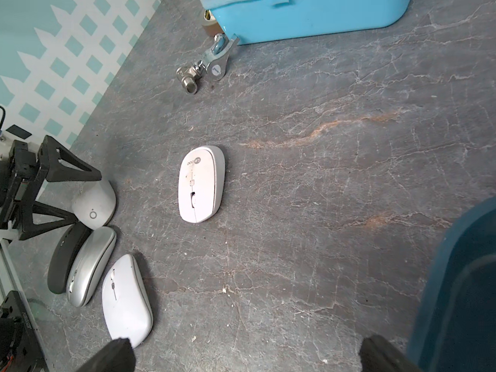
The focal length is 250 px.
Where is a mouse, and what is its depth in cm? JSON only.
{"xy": [126, 305], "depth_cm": 28.4}
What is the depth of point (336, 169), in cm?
24.6
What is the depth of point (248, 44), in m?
0.386
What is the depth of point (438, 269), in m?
0.123
